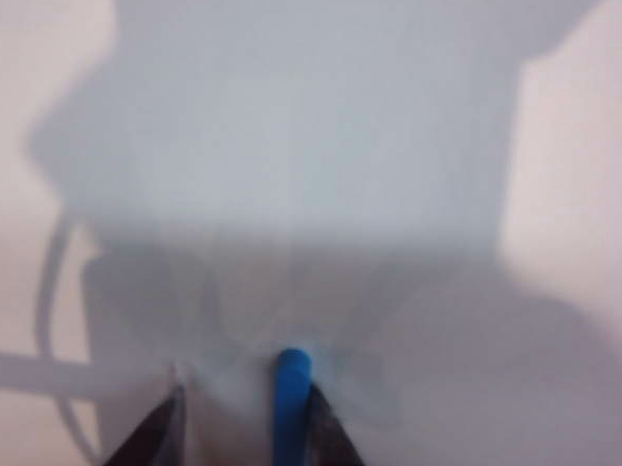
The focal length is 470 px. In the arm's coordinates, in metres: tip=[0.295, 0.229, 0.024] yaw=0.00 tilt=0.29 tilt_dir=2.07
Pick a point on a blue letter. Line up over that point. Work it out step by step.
Blue letter: at (291, 407)
Going straight down, the gripper lands at: (248, 398)
Gap right in the image ~ 0.010 m
Gap up in the image ~ 0.005 m
Image right, in the arm's axes = (cos(yaw), sin(yaw)) = (cos(0.00), sin(0.00)) = (1.000, 0.000)
Image up, in the arm's axes = (-sin(yaw), cos(yaw)) = (0.000, 1.000)
Move = gap right * image right + gap up * image up = 0.010 * (1.000, 0.000) + 0.005 * (0.000, 1.000) = (0.010, 0.005) m
Target = tip + move = (0.295, 0.229) + (0.010, 0.005) = (0.305, 0.234) m
Length of the move = sqrt(0.010**2 + 0.005**2) = 0.011 m
Lined up before moving (within 0.02 m)? 0.011 < 0.02, so yes
